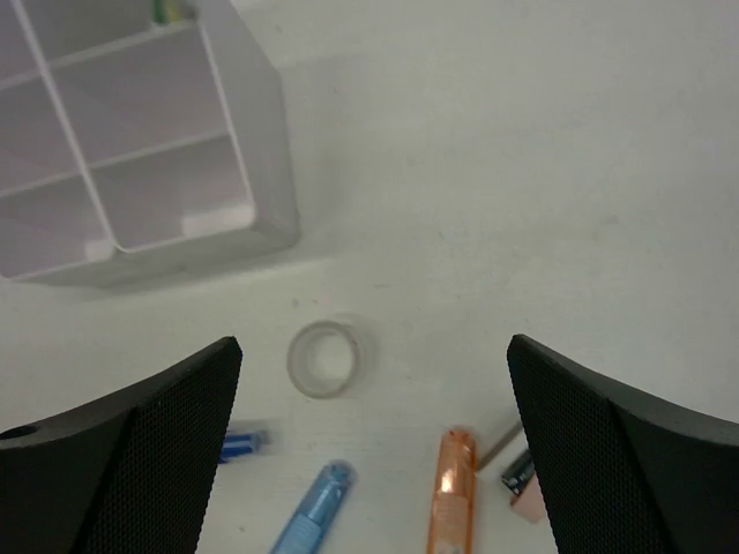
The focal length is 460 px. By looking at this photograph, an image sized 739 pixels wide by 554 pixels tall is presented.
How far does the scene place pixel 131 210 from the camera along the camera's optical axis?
28.5 centimetres

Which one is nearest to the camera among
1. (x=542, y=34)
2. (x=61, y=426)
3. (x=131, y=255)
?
(x=61, y=426)

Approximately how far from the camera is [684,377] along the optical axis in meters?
0.262

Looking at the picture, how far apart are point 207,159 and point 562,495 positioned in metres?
0.248

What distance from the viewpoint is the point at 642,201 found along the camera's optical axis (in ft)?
0.908

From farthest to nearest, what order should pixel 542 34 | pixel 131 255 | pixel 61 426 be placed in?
pixel 542 34
pixel 131 255
pixel 61 426

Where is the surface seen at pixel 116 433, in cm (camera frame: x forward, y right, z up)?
(8.0, -4.7, -2.7)

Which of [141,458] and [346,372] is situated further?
[346,372]

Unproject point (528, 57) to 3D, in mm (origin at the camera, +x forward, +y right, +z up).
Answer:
(302, 100, 152)

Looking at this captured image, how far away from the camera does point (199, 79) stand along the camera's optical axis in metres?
0.260

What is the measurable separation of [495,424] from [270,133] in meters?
0.236

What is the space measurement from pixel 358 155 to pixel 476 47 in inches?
4.30

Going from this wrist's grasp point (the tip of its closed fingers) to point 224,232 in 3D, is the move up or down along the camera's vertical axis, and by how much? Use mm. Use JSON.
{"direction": "up", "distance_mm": 48}

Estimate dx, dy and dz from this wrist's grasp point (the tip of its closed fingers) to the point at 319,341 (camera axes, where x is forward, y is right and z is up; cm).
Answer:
(15.7, -3.9, -2.0)

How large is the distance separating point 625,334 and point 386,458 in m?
0.168

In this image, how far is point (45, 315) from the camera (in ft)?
1.215

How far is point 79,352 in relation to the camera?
35.9 centimetres

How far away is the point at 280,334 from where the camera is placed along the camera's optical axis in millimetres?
322

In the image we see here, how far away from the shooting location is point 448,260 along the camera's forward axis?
0.985ft

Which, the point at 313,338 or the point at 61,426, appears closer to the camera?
the point at 61,426

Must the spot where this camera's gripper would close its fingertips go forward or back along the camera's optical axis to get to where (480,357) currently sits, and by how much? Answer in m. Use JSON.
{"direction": "forward", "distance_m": 0.140}

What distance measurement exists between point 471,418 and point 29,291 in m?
0.372

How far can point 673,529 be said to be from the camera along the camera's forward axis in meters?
0.069

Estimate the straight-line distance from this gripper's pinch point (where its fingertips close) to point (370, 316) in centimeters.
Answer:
15.9

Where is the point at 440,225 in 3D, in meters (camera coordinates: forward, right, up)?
(0.304, 0.041, 0.039)

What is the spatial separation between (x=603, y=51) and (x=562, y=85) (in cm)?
3.3

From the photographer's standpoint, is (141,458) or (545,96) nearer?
(141,458)
